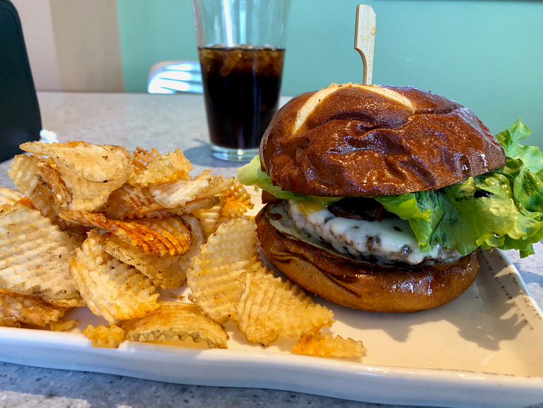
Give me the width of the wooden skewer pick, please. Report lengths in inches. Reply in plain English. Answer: The wooden skewer pick is roughly 0.4 inches across.
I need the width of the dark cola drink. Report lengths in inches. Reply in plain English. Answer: Edge to edge, the dark cola drink spans 3.3 inches.
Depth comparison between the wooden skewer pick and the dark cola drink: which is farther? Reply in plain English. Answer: For the wooden skewer pick versus the dark cola drink, the deeper object is the dark cola drink.
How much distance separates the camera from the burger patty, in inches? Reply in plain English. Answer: Relative to the camera, the burger patty sits at a depth of 9.0 inches.
